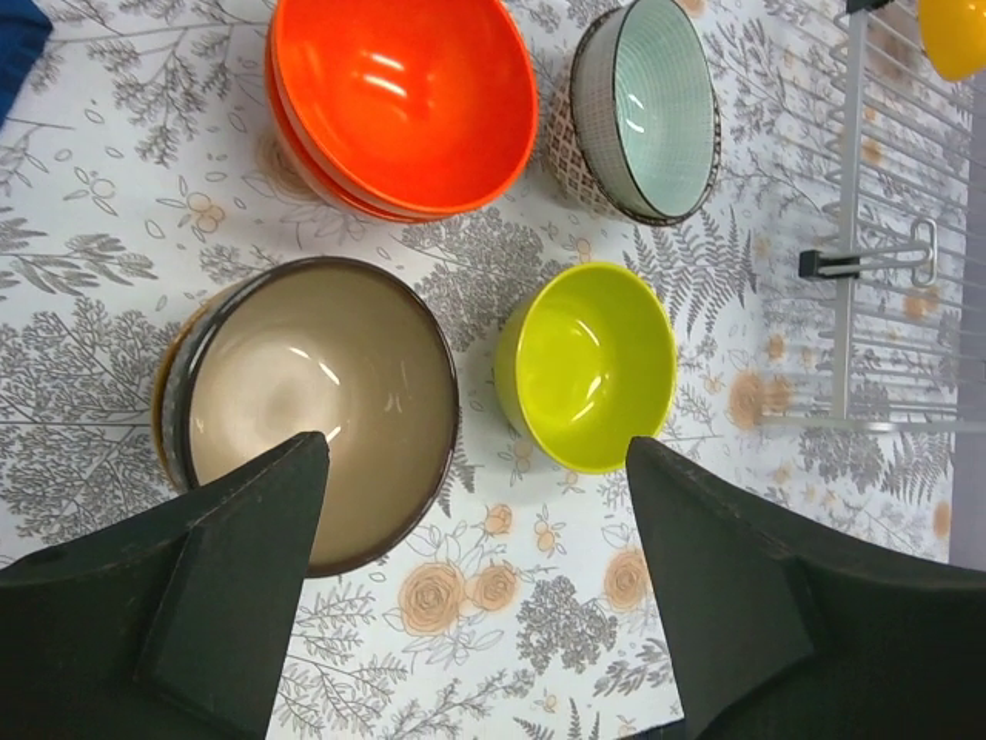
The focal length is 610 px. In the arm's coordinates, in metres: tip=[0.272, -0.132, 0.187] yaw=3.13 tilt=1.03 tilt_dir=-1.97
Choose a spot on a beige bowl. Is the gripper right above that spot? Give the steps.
Beige bowl: pixel (324, 343)
Where the gripper would land: (290, 423)
Error right in the picture ~ 0.001 m
Error up in the picture ~ 0.035 m
Picture right, in the arm's axes = (cos(yaw), sin(yaw)) = (cos(3.13), sin(3.13)) = (-1.000, 0.012)
Picture up, in the arm's axes = (-sin(yaw), cos(yaw)) = (-0.012, -1.000)
Move = error right * picture right + error up * picture up = 0.001 * (-1.000, 0.012) + 0.035 * (-0.012, -1.000) = (-0.001, -0.035) m
Goal = tip + move = (0.272, -0.132) + (-0.001, -0.035) = (0.271, -0.167) m
Distance to move = sqrt((-0.001)**2 + (-0.035)**2) = 0.035 m
Lined up (within 0.02 m)? 0.035 >= 0.02, so no
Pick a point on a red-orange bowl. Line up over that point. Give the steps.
Red-orange bowl: pixel (412, 96)
Where the gripper would land: (290, 423)
Error right in the picture ~ 0.033 m
Error up in the picture ~ 0.144 m
Picture right, in the arm's axes = (cos(yaw), sin(yaw)) = (cos(3.13), sin(3.13)) = (-1.000, 0.012)
Picture up, in the arm's axes = (-sin(yaw), cos(yaw)) = (-0.012, -1.000)
Move = error right * picture right + error up * picture up = 0.033 * (-1.000, 0.012) + 0.144 * (-0.012, -1.000) = (-0.035, -0.144) m
Goal = tip + move = (0.272, -0.132) + (-0.035, -0.144) = (0.237, -0.276) m
Distance to move = sqrt((-0.035)**2 + (-0.144)**2) = 0.148 m
Already lined up (within 0.02 m)? 0.148 >= 0.02, so no
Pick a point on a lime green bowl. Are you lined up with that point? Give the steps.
Lime green bowl: pixel (587, 363)
Where the gripper would land: (290, 423)
Error right in the picture ~ 0.176 m
Error up in the picture ~ 0.035 m
Picture right, in the arm's axes = (cos(yaw), sin(yaw)) = (cos(3.13), sin(3.13)) = (-1.000, 0.012)
Picture up, in the arm's axes = (-sin(yaw), cos(yaw)) = (-0.012, -1.000)
Move = error right * picture right + error up * picture up = 0.176 * (-1.000, 0.012) + 0.035 * (-0.012, -1.000) = (-0.176, -0.033) m
Goal = tip + move = (0.272, -0.132) + (-0.176, -0.033) = (0.096, -0.165) m
Distance to move = sqrt((-0.176)**2 + (-0.033)**2) = 0.179 m
Lined up (within 0.02 m)? 0.179 >= 0.02, so no
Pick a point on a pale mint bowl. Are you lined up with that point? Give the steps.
Pale mint bowl: pixel (641, 84)
Where the gripper would land: (290, 423)
Error right in the picture ~ 0.174 m
Error up in the picture ~ 0.190 m
Picture right, in the arm's axes = (cos(yaw), sin(yaw)) = (cos(3.13), sin(3.13)) = (-1.000, 0.012)
Picture up, in the arm's axes = (-sin(yaw), cos(yaw)) = (-0.012, -1.000)
Move = error right * picture right + error up * picture up = 0.174 * (-1.000, 0.012) + 0.190 * (-0.012, -1.000) = (-0.176, -0.188) m
Goal = tip + move = (0.272, -0.132) + (-0.176, -0.188) = (0.096, -0.320) m
Distance to move = sqrt((-0.176)**2 + (-0.188)**2) = 0.258 m
Lined up (within 0.02 m)? 0.258 >= 0.02, so no
